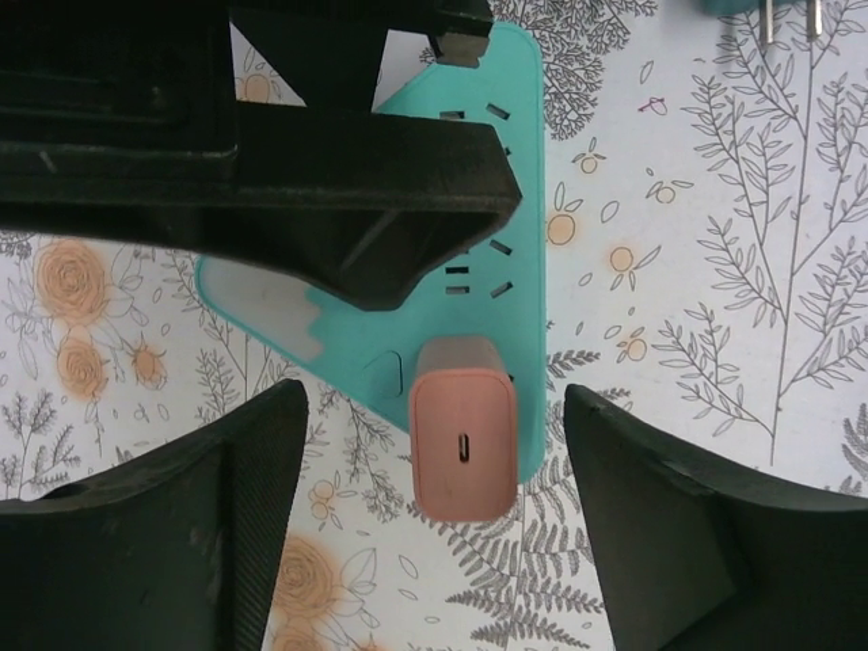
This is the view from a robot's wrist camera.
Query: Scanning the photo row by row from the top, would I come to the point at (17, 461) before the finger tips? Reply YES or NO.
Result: NO
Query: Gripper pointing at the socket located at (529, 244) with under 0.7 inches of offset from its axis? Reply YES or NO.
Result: NO
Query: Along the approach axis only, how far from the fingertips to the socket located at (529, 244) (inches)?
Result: 1.9 inches
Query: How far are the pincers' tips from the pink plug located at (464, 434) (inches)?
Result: 0.7 inches
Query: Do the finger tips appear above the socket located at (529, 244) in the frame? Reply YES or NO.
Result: NO
